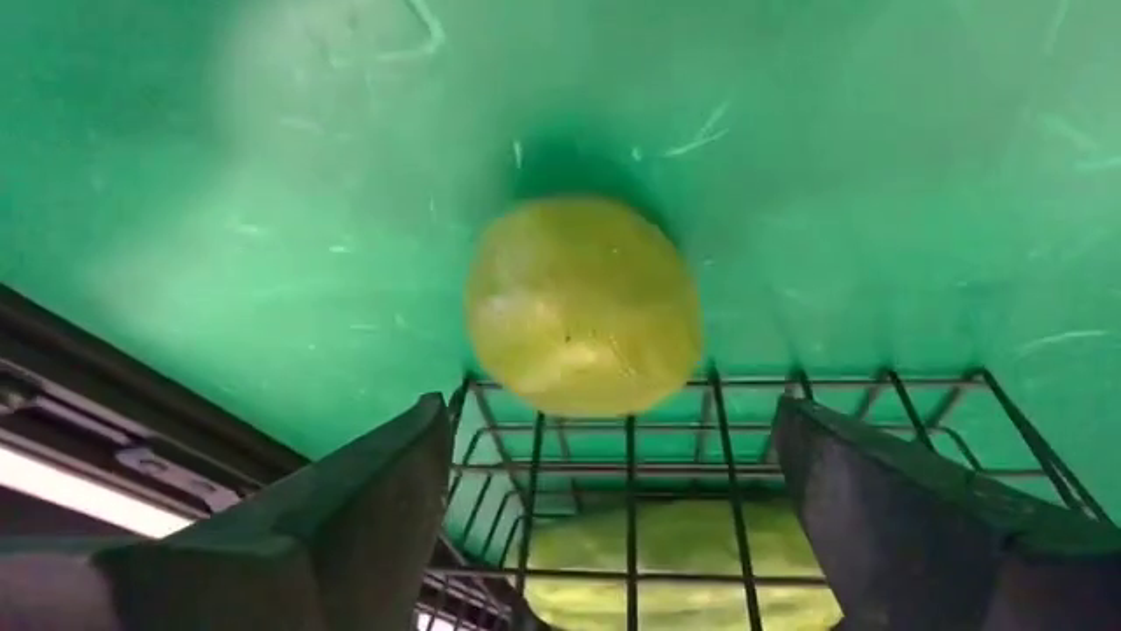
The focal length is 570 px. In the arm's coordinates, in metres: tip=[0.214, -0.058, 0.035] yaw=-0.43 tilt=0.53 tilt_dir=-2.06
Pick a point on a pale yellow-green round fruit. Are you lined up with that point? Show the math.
Pale yellow-green round fruit: at (582, 307)
Where the gripper would land: (616, 377)
Offset right in the picture ≈ -0.007 m
Offset up in the picture ≈ 0.015 m
Picture right, in the arm's axes = (cos(yaw), sin(yaw)) = (cos(-0.43), sin(-0.43)) = (0.909, -0.417)
Picture up, in the arm's axes = (-sin(yaw), cos(yaw)) = (0.417, 0.909)
Move = offset right × picture right + offset up × picture up = -0.007 × (0.909, -0.417) + 0.015 × (0.417, 0.909) = (0.000, 0.017) m
Goal = tip + move = (0.214, -0.058) + (0.000, 0.017) = (0.214, -0.041) m
Distance to move = √(0.000² + 0.017²) = 0.017 m
Lined up (within 0.02 m)? 0.017 < 0.02, so yes
